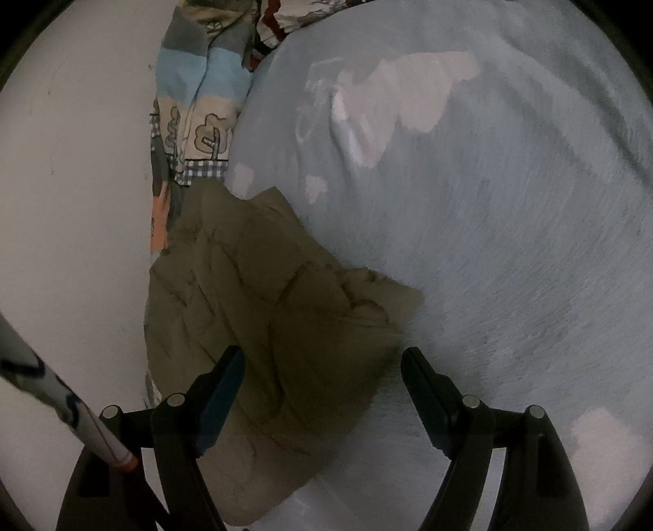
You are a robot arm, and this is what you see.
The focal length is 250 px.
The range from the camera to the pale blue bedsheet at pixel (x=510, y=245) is 0.094 meters.
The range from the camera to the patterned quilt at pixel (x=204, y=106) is 0.368 meters.
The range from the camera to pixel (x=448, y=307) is 0.121 meters.
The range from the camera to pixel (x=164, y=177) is 0.504 meters.
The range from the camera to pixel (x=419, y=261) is 0.137 meters.
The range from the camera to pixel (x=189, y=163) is 0.419 meters.
